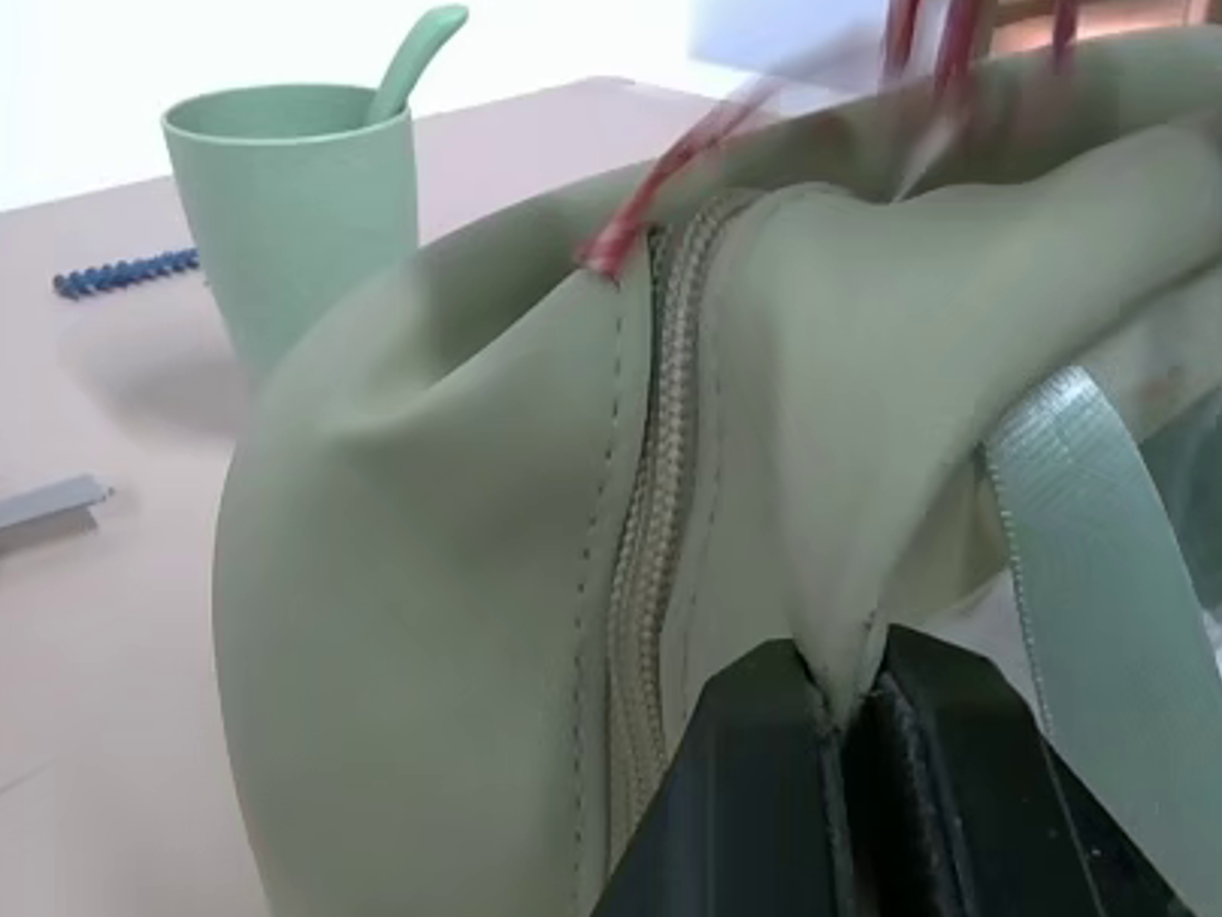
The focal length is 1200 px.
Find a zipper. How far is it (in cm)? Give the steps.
Position in the image: (682, 252)
Opposite edges: (608, 820), (703, 207)
Size in pixels = sqrt((703 - 608)^2 + (820 - 207)^2) = 620 px
Physical size: about 6.2 cm
Distance from the camera = focal length * physical size / size in pixels = 1200 * 6.2 / 620 = 12.0 cm
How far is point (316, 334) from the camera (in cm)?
13.0
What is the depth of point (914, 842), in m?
0.07
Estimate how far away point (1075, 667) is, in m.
0.11
